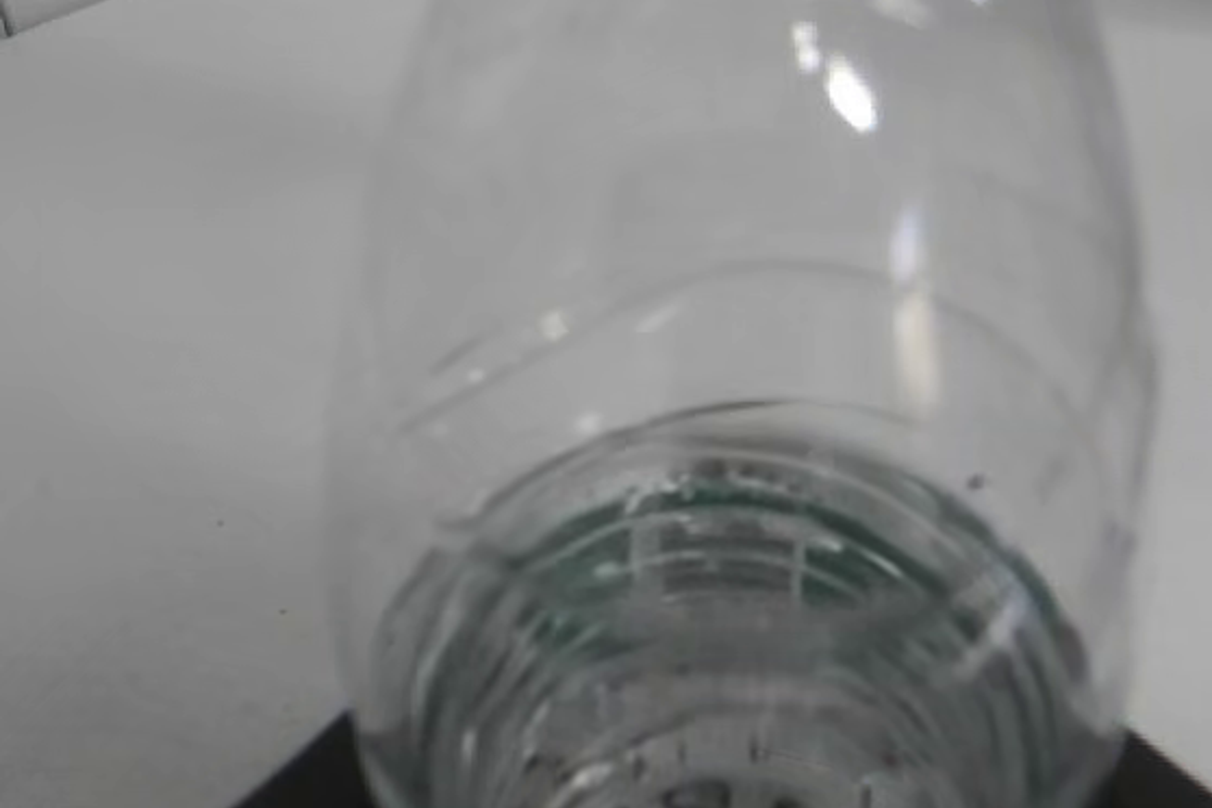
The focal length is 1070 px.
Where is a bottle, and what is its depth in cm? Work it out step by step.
Location: (746, 394)
Endpoints: (333, 436), (1145, 436)
Size in the image = 1145 − 333 = 812 px
Real size ≈ 17.9 cm
Depth = focal length × real size ÷ size in the image = 1070 × 17.9 ÷ 812 = 23.6 cm
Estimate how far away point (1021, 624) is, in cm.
19.6
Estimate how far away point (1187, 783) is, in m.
0.087
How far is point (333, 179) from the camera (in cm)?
30.9
